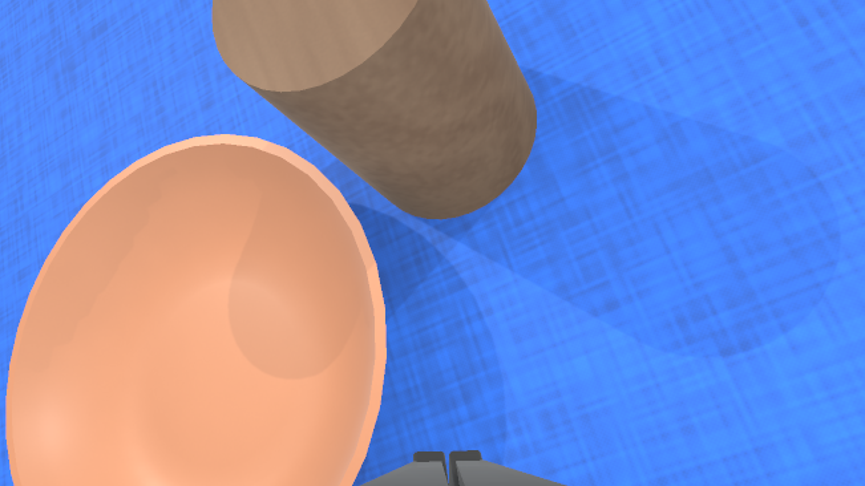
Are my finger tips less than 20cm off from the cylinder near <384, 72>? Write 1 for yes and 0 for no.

1

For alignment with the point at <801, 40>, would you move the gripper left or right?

right

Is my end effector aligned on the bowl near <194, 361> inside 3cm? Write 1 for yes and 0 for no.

0

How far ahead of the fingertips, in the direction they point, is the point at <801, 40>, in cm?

2.9cm forward.

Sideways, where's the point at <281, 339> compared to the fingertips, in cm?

That's 4.7cm to the left.

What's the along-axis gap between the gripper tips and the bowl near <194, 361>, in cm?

That'd be 5.6cm.

